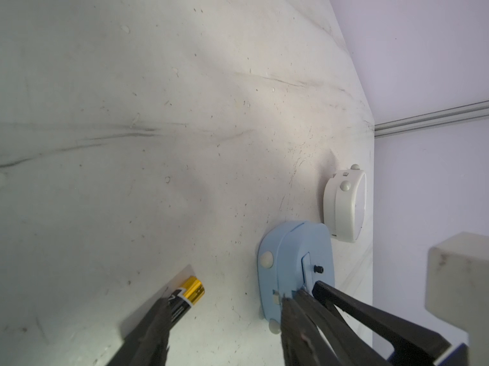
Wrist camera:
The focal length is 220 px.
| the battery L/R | left |
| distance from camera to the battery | 13.1 cm |
